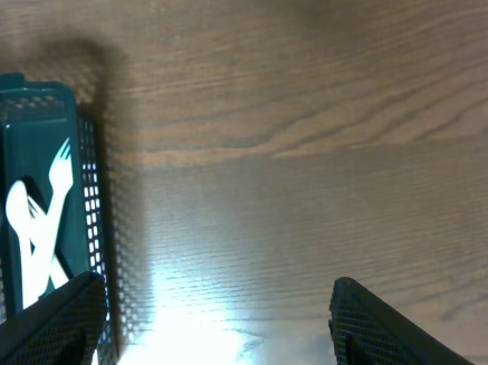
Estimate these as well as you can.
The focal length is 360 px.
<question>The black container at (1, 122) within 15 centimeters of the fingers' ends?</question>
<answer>No</answer>
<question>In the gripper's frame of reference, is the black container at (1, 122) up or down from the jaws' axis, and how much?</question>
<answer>Down by 3.4 centimeters</answer>
